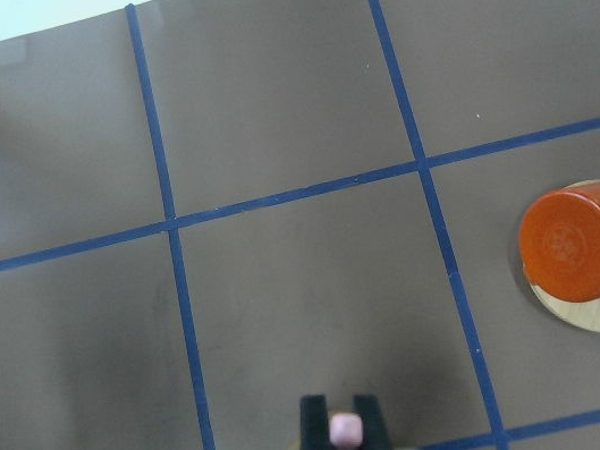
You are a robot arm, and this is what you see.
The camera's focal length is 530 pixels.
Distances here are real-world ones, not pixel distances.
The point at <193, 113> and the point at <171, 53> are 7cm apart.
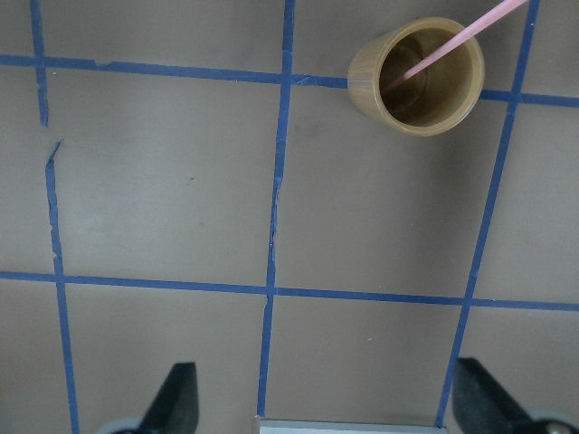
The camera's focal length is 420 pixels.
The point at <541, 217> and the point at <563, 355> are 20cm apart.
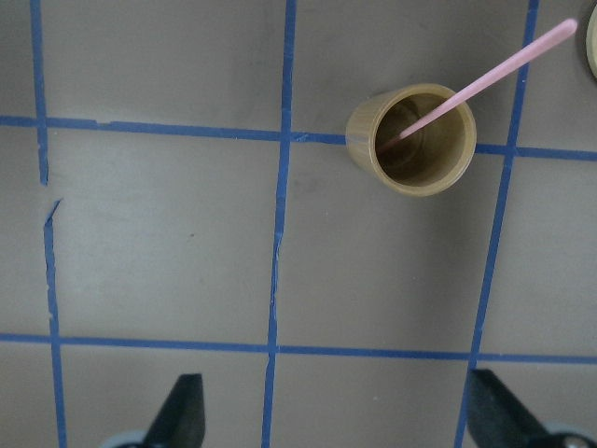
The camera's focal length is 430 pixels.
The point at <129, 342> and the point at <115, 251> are 11cm apart.
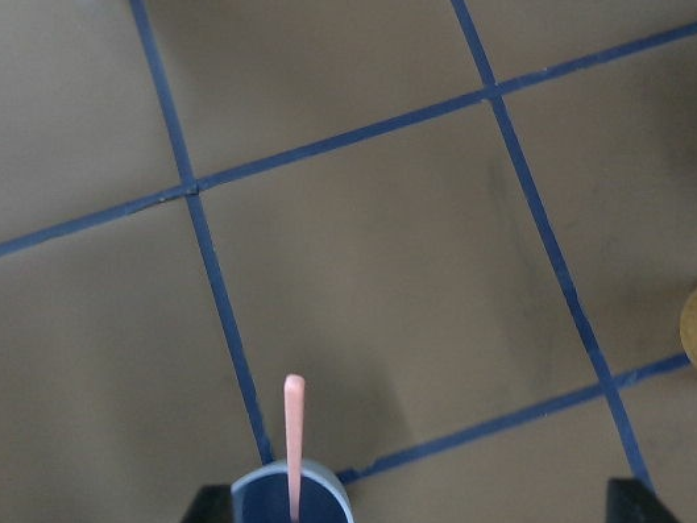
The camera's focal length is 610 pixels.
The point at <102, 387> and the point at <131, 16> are 29cm apart.
